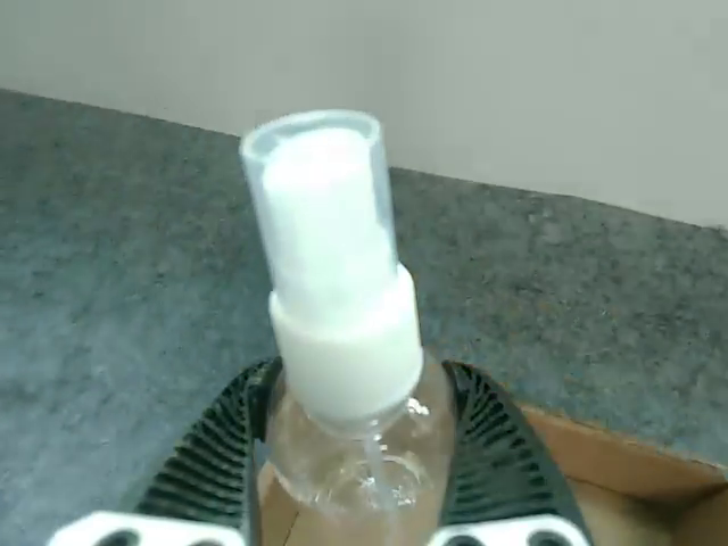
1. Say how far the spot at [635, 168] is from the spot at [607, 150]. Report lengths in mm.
About 18 mm.
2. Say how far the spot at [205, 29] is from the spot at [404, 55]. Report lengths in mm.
About 124 mm.
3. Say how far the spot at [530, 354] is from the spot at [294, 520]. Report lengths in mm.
About 127 mm.
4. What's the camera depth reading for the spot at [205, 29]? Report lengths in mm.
About 302 mm.
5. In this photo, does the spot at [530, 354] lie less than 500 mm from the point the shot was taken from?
Yes.
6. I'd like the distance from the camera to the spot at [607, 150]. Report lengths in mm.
About 267 mm.
